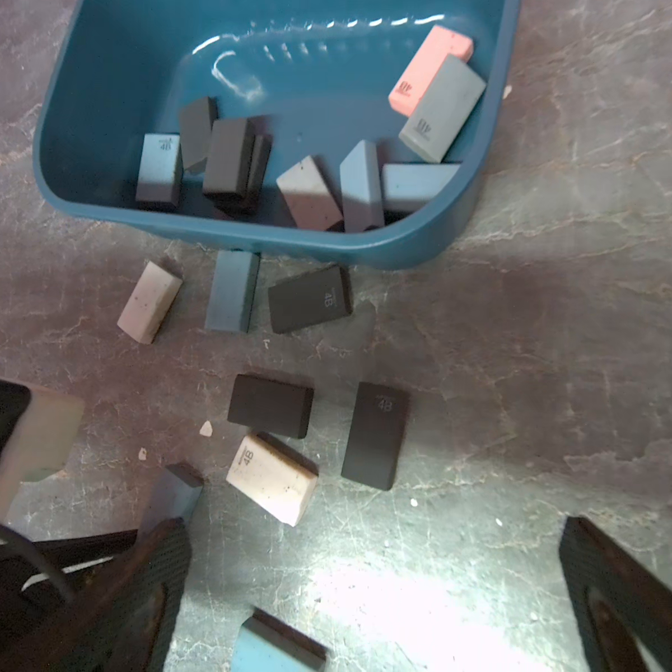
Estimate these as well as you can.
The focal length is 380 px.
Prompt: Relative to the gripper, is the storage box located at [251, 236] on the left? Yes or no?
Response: Yes.

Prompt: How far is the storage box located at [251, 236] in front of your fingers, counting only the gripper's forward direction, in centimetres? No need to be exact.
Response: About 9 centimetres.

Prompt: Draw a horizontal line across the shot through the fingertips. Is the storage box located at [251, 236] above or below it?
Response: Above.

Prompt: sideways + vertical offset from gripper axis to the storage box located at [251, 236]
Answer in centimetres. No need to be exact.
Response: 5 centimetres to the left and 5 centimetres up.

